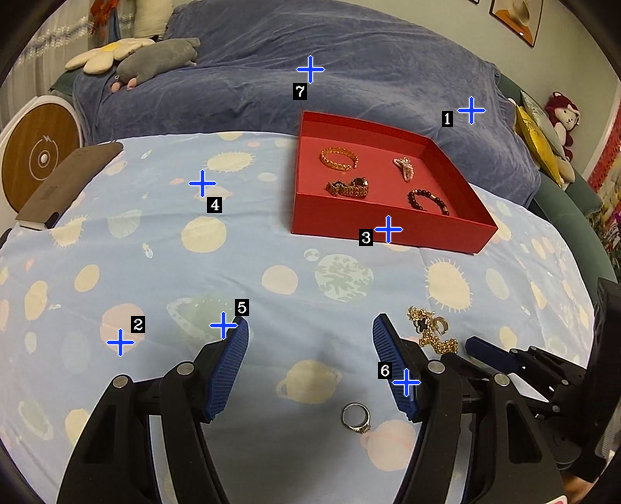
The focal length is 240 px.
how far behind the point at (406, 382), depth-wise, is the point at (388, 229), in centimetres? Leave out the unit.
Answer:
15.6
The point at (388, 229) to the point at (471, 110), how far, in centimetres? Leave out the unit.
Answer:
123.0
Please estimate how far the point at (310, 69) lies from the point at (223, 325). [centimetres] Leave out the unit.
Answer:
108.8
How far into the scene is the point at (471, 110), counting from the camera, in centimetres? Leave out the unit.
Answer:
85.3
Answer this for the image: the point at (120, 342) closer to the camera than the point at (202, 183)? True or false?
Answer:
true
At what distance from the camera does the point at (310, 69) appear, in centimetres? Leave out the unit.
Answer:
80.5
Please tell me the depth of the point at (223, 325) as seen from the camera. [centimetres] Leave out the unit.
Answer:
16.5
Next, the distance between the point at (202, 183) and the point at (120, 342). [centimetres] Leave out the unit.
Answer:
20.1
